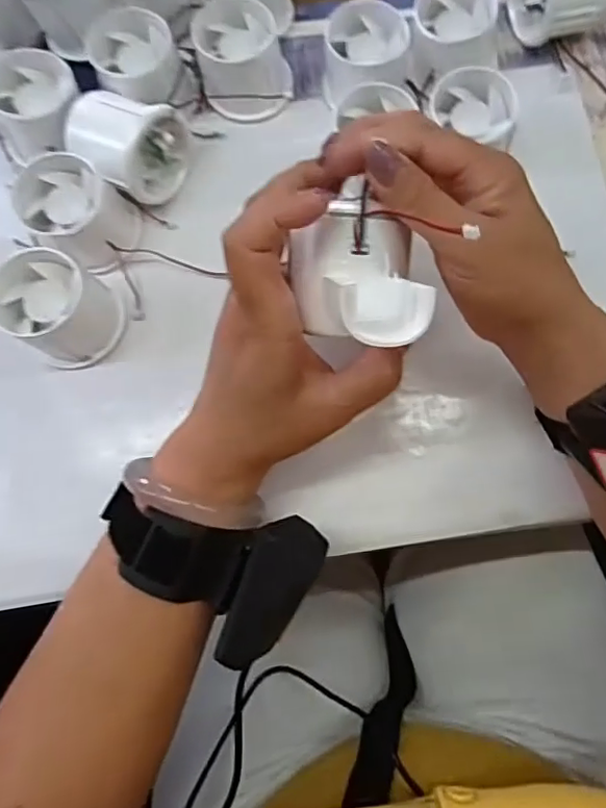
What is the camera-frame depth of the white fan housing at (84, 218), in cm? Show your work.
Edges: (20, 169), (117, 259)
True size parallel to the image plane ≈ 7.8 cm
Apparent size = √((117 − 20)² + (259 − 169)²) = 132 px
Focal length ≈ 580 px
Depth = focal length × true size ÷ apparent size = 580 × 7.8 ÷ 132 = 34.3 cm
